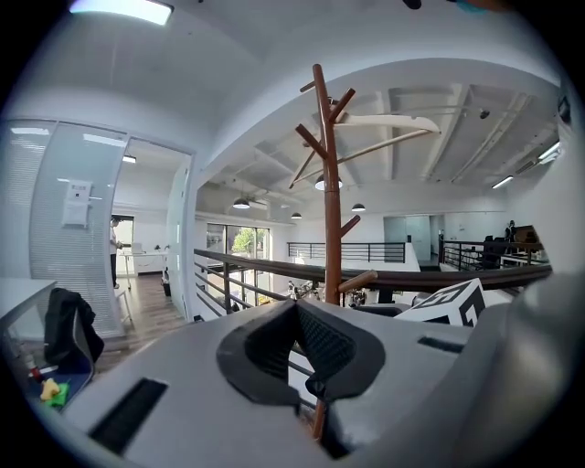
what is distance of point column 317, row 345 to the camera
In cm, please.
7.5 cm.
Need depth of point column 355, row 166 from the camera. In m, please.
The depth is 3.978 m.
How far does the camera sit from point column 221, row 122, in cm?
Estimated at 165.3 cm.
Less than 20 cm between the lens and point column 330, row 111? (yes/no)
no
